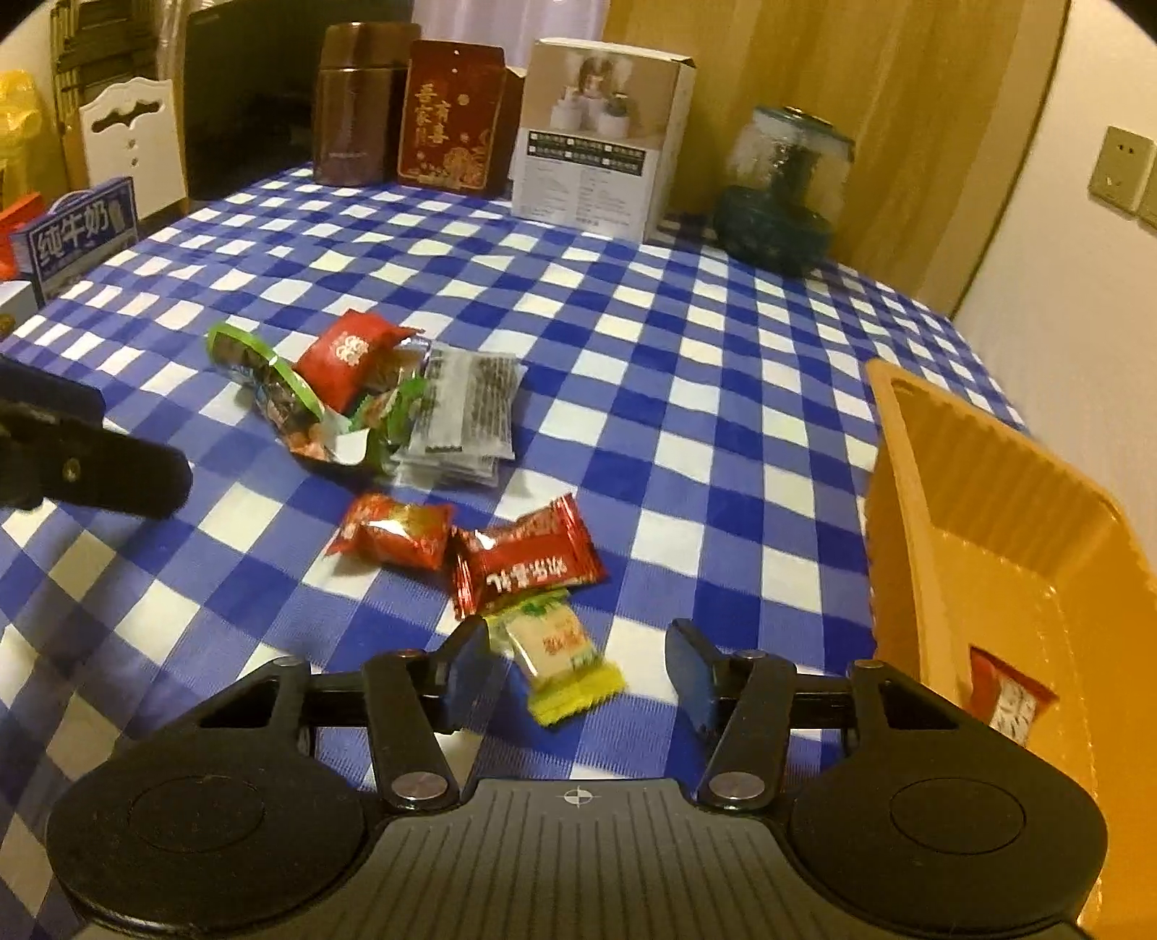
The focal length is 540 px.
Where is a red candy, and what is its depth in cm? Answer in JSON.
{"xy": [398, 536], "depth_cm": 17.4}
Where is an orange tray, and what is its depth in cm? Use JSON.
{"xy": [1013, 536], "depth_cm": 23.9}
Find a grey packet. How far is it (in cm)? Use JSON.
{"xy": [467, 413], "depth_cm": 22.0}
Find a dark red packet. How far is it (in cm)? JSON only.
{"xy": [528, 565], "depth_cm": 18.4}
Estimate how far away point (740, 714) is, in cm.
7.4
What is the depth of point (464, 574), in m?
0.182
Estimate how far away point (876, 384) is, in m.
0.214
